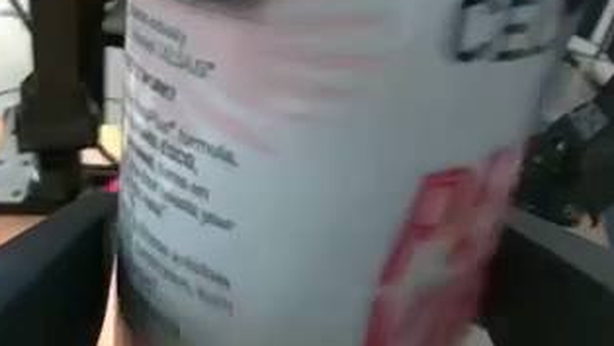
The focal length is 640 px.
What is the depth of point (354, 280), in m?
0.070
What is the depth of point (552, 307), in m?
0.080
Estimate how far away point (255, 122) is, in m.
0.066
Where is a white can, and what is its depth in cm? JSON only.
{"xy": [333, 96], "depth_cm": 6.2}
